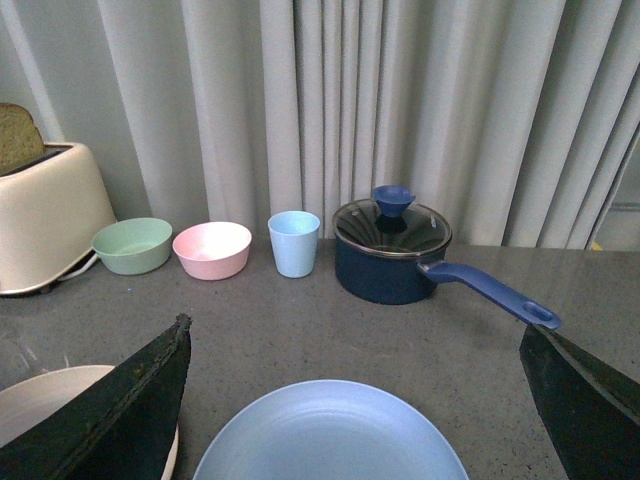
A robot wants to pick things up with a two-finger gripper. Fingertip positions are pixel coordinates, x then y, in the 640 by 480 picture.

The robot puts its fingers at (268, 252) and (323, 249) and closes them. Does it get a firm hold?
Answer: Yes

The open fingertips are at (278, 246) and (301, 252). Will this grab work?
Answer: No

